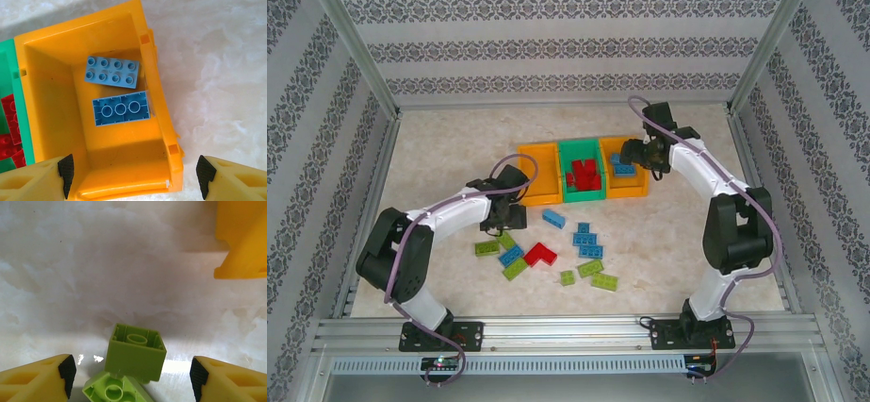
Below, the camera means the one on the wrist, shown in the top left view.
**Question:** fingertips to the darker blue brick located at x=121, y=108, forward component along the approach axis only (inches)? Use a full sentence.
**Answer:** In the gripper's forward direction, the gap from the tips to the darker blue brick located at x=121, y=108 measures 3.7 in.

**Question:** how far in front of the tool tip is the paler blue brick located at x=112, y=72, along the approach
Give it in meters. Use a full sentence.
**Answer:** The approach-axis offset between the TCP and the paler blue brick located at x=112, y=72 is 0.118 m.

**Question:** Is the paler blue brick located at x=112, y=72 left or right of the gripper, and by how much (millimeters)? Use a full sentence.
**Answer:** For the fingers to line up with the paler blue brick located at x=112, y=72, the hand should shift 25 mm left.

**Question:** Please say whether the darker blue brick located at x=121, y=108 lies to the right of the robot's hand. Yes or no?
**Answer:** No

